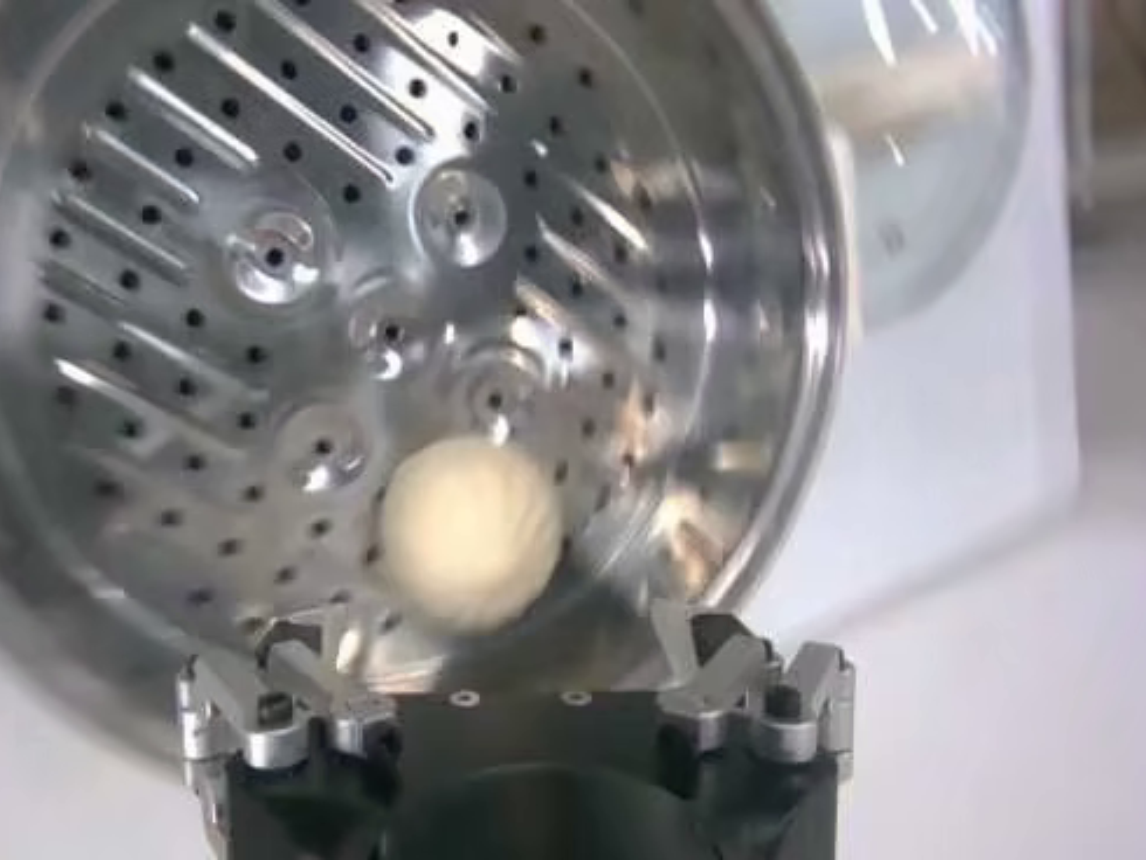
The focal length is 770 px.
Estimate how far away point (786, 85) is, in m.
0.252
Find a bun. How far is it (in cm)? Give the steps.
Location: (466, 536)
Endpoints: (462, 628), (480, 437)
Apparent span = sqrt((480 - 462)^2 + (628 - 437)^2) = 192 px
True span ≈ 7.3 cm
Depth = focal length * true span / apparent span = 770 * 7.3 / 192 = 29.3 cm
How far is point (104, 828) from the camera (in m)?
0.446
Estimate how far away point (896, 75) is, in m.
0.444
